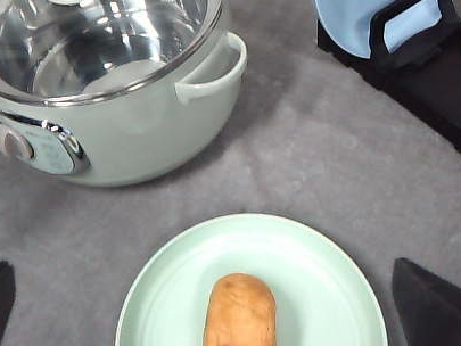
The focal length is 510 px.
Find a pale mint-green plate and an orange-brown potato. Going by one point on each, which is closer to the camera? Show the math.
Pale mint-green plate: pixel (331, 328), depth ≈ 39.4 cm
Orange-brown potato: pixel (240, 345), depth ≈ 35.1 cm
Comparison: 35.1 < 39.4
Closer to the camera: orange-brown potato
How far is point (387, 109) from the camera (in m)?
0.52
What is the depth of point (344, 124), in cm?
51.5
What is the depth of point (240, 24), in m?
0.63
